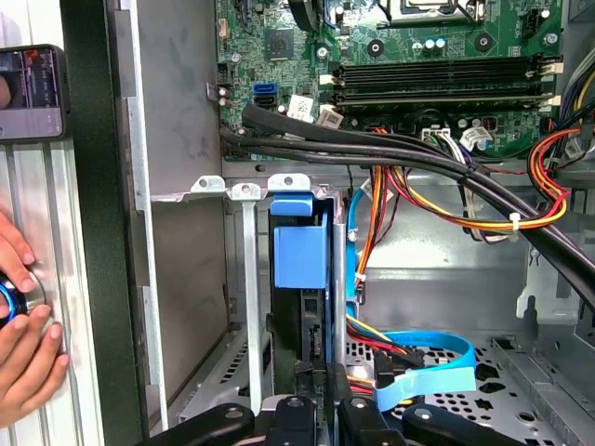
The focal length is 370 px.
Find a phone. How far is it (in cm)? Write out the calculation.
Pixel: (33, 104)
Edge pixels: (34, 45), (34, 141)
Size in pixels = 141 - 45 = 96 px
Real size ≈ 8.0 cm
Depth = focal length × real size / size in pixels = 370 × 8.0 / 96 = 30.8 cm
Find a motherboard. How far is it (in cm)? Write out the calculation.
Pixel: (397, 65)
Edge pixels: (218, 78), (555, 78)
Size in pixels = 555 - 218 = 337 px
Real size ≈ 23.6 cm
Depth = focal length × real size / size in pixels = 370 × 23.6 / 337 = 25.9 cm
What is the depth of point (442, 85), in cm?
25.9
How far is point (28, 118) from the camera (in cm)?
31.8
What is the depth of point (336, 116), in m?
0.22
